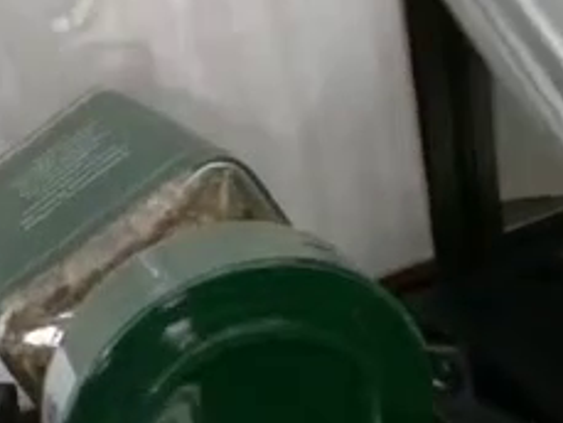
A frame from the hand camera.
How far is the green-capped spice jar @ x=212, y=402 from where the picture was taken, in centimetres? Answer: 8.5
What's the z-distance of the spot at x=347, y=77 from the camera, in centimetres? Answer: 20.4
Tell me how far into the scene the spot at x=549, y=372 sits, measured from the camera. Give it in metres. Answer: 0.193
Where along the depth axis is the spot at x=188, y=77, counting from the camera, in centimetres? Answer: 18.7
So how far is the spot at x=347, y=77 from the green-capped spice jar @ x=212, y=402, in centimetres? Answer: 13.3
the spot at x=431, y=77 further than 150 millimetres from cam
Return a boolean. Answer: true
